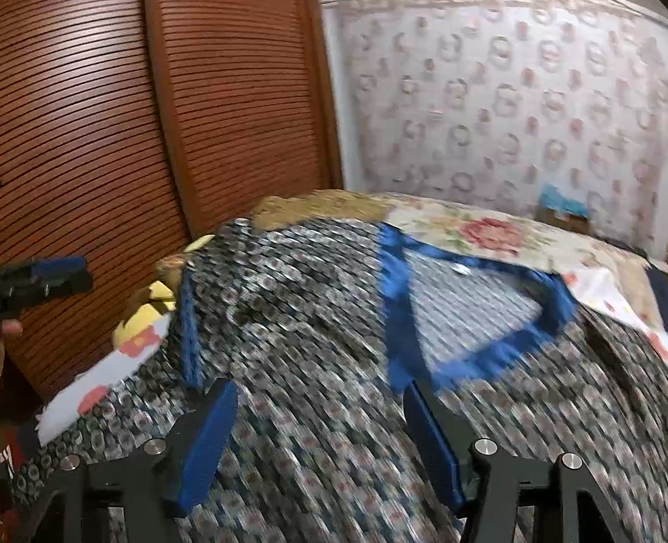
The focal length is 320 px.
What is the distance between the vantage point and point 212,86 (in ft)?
2.749

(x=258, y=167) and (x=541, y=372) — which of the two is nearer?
(x=541, y=372)

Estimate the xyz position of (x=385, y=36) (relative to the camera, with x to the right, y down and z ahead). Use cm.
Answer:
(36.4, -162.9, 173.1)

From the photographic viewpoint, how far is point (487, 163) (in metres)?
1.821

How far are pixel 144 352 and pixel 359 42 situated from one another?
7.696ft

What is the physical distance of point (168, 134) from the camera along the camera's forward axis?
30.27 inches

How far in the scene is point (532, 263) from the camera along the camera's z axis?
3.099 ft

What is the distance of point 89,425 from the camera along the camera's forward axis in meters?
0.222

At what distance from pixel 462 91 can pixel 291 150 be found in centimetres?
127.7

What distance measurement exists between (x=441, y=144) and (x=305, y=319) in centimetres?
200.1

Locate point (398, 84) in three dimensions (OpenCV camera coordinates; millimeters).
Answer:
(443, -1292, 1881)

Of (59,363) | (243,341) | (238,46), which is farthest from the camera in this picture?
(238,46)

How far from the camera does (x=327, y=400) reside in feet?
0.813

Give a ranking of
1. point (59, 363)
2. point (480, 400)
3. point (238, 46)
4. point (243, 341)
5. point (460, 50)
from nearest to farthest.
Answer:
point (480, 400)
point (243, 341)
point (59, 363)
point (238, 46)
point (460, 50)

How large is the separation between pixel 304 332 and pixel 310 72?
4.192 ft

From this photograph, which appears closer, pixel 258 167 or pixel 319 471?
pixel 319 471

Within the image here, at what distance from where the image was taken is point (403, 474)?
0.603 feet

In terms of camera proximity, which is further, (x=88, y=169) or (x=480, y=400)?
(x=88, y=169)

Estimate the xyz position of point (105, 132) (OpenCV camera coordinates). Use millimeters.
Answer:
(-588, -384, 615)

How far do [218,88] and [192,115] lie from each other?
0.465ft

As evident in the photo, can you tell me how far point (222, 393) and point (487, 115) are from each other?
2142 mm

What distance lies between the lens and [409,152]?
2095mm

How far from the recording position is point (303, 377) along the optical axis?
0.271 metres
